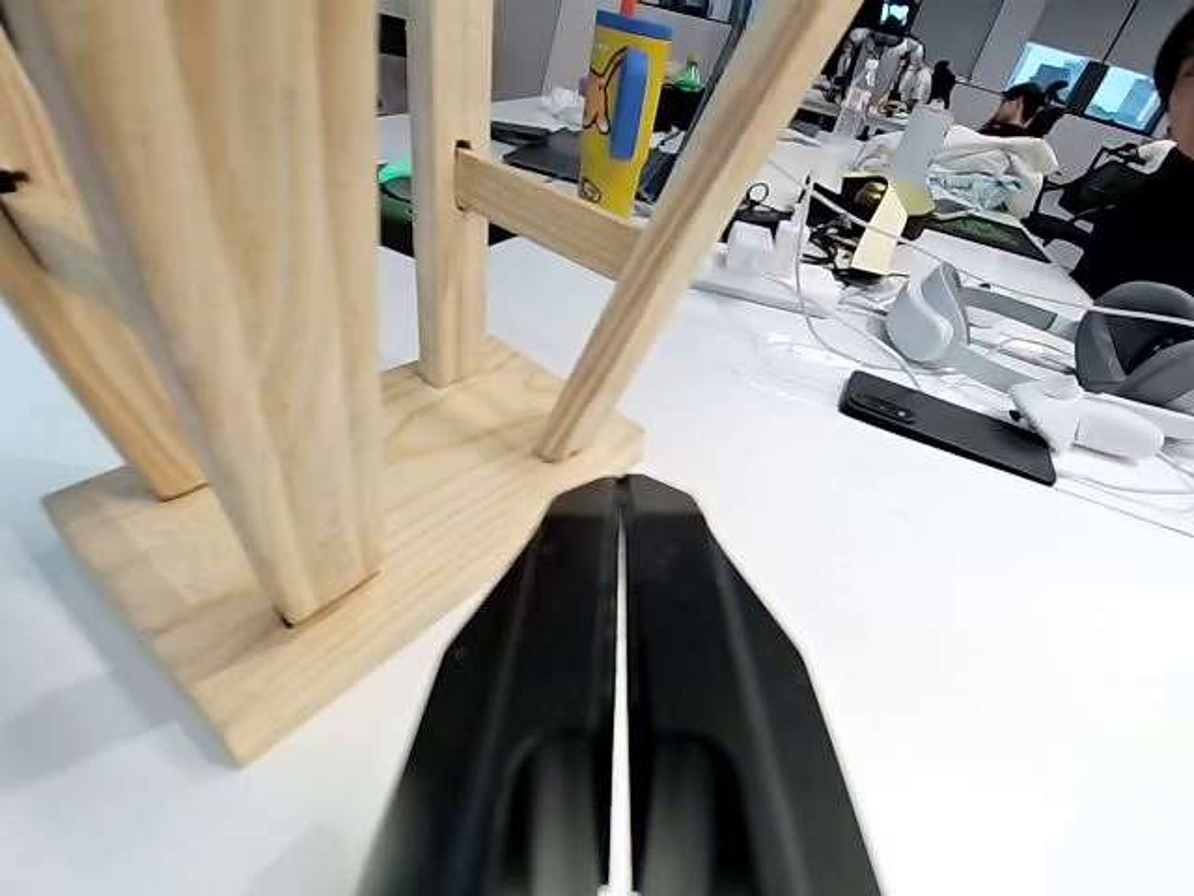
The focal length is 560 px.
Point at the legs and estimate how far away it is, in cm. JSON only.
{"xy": [282, 282], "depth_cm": 11.9}
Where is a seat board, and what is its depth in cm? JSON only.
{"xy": [243, 616], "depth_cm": 19.8}
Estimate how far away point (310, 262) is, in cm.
12.1
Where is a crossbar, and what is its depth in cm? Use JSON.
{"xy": [532, 210], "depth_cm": 24.9}
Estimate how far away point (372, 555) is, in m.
0.210
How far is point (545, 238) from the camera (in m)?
0.252
